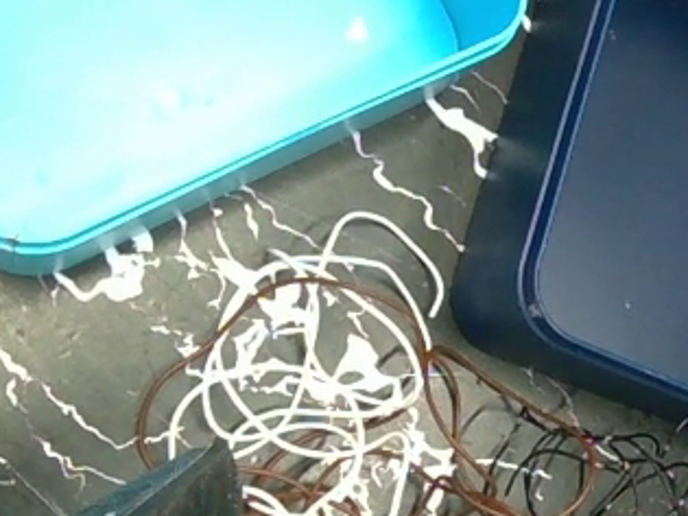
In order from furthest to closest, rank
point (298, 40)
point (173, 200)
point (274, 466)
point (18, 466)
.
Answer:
1. point (298, 40)
2. point (274, 466)
3. point (18, 466)
4. point (173, 200)

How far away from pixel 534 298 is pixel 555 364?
0.046 m

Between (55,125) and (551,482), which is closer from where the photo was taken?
(55,125)

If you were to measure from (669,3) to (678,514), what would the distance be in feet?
0.705

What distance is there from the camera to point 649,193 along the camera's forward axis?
1.249ft

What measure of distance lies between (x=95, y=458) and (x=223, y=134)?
112 millimetres

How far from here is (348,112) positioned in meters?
0.291

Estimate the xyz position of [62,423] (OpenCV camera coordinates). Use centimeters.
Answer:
(-8.5, 5.2, 30.5)

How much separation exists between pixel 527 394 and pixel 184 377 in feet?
0.417

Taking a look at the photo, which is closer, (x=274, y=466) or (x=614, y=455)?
(x=274, y=466)

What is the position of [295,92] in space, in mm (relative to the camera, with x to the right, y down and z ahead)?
(-15, -56, 339)

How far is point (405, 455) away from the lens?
0.335m

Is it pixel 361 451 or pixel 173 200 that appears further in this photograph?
pixel 361 451

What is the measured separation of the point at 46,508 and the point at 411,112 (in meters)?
0.182

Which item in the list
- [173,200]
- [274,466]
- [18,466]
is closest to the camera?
[173,200]

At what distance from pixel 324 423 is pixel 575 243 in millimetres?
123

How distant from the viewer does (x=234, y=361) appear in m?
0.323

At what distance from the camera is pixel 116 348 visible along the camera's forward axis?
0.313 metres

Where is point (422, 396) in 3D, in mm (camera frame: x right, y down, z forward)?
(29, 50, 341)

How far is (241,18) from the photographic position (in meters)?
0.338

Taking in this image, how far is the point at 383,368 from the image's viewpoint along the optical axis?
13.32 inches

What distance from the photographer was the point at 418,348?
0.343 m

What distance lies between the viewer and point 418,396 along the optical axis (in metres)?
0.341
